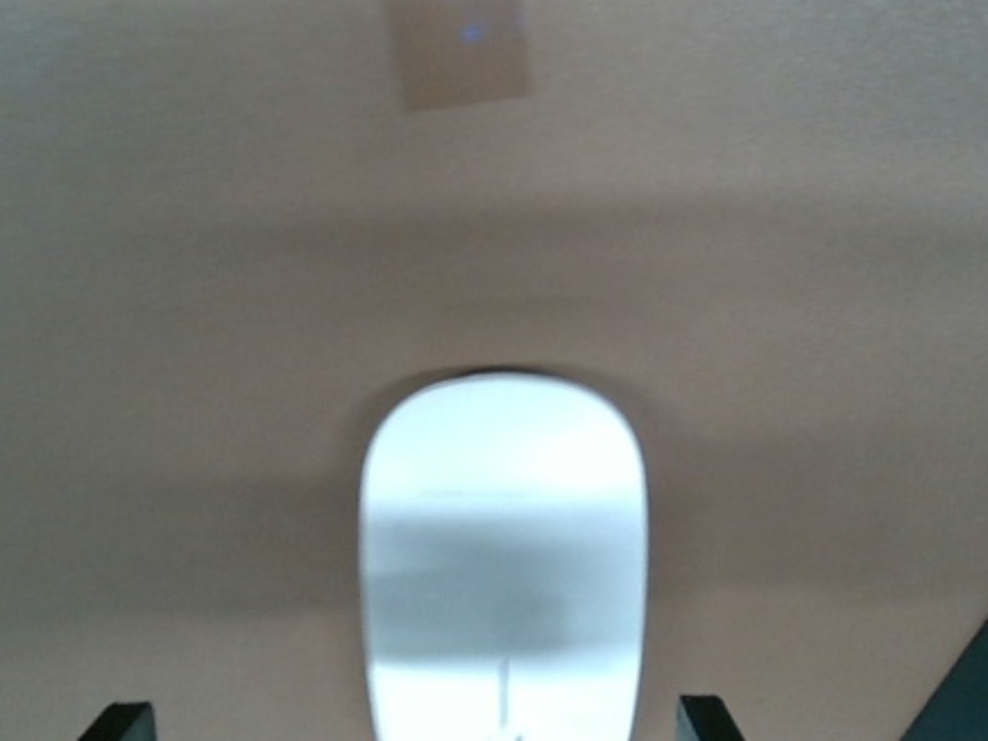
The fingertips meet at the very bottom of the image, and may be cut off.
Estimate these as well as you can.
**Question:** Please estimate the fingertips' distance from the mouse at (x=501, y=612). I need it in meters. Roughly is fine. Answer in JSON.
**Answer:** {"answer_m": 0.03}

